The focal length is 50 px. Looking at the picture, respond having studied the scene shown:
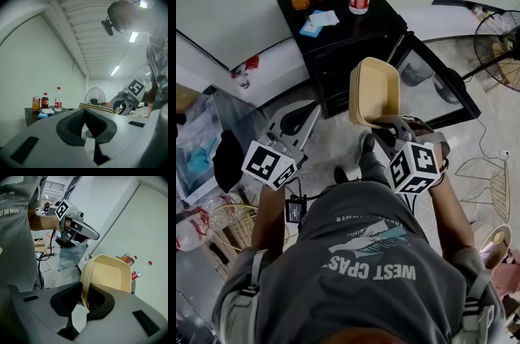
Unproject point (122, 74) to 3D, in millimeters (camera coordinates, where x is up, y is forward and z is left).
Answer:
(770, 3552, -3217)

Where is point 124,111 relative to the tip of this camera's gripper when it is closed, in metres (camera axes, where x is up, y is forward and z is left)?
(-0.057, 0.040, -0.153)

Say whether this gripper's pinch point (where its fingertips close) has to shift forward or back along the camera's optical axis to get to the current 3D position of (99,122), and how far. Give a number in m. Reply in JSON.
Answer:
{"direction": "back", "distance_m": 0.048}

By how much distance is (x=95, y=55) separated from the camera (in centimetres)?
205.5

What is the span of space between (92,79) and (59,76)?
3.43 m

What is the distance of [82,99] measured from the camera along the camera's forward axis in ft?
9.51

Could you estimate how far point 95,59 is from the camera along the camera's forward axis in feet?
7.51

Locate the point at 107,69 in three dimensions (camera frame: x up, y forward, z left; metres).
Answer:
(0.986, 3.142, -1.588)

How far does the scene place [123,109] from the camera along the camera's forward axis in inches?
6.49

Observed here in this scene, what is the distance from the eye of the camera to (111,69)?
9.987 ft

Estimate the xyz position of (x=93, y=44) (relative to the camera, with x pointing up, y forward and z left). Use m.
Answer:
(1.441, 1.500, -0.332)

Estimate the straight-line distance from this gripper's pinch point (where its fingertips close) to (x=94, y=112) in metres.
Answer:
0.03

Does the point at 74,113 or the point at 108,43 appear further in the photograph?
the point at 108,43

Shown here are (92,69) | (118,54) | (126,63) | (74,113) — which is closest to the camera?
(74,113)

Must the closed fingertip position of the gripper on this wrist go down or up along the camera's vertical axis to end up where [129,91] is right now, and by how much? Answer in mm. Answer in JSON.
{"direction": "up", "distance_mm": 22}

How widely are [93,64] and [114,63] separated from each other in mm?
1198

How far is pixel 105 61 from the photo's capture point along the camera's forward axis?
2.37 meters

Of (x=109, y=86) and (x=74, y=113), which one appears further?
(x=109, y=86)

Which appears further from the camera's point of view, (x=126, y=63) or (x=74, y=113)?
(x=126, y=63)

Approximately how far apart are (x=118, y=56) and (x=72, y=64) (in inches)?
85.70

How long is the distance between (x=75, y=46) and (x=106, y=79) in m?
3.54

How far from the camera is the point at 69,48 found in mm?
1394

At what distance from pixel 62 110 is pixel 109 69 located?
11.486ft

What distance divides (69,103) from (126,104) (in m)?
1.49

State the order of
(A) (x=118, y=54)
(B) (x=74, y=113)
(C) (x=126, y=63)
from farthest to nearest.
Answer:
(C) (x=126, y=63) → (A) (x=118, y=54) → (B) (x=74, y=113)

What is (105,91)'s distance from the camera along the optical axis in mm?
3784

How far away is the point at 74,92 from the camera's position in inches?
74.23
